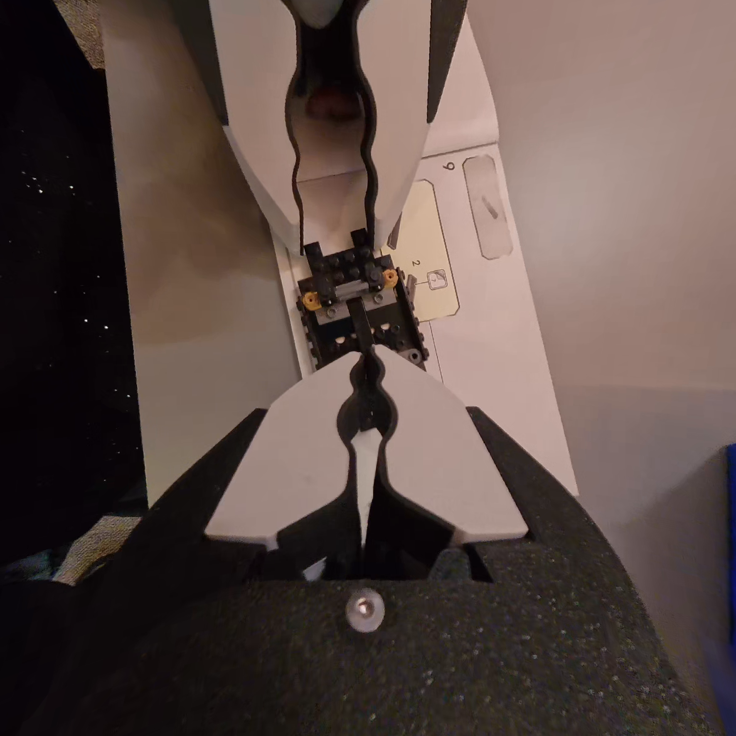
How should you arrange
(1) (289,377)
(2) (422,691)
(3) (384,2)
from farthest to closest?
(1) (289,377) → (3) (384,2) → (2) (422,691)

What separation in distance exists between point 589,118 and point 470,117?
0.221ft

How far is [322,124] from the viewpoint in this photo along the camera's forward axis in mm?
181

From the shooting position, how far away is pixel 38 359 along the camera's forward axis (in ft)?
0.600

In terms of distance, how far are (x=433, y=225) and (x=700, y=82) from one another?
17.0cm

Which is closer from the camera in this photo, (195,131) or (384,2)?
(384,2)

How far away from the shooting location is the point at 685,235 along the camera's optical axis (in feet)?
0.603

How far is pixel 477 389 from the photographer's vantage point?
6.97 inches

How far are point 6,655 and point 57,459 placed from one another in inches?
4.33

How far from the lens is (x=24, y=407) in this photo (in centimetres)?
18.5

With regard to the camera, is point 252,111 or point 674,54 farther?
point 674,54

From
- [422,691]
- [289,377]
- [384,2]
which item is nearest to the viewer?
[422,691]

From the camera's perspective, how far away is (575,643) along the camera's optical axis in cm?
4.5

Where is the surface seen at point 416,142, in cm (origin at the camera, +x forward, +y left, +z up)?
(14.0, -2.0, 9.2)

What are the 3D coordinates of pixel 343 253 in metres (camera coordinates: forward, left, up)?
(0.170, 0.012, 0.057)

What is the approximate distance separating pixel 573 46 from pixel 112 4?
248mm

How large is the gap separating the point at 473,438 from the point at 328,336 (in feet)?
0.339

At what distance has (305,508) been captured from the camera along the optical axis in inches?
2.66

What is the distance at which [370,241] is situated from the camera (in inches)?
6.67

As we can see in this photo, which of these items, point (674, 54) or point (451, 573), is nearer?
point (451, 573)

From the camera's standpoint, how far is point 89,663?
0.046m

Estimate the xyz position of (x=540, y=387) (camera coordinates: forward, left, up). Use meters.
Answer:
(0.178, -0.092, -0.011)

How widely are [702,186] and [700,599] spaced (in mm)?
223
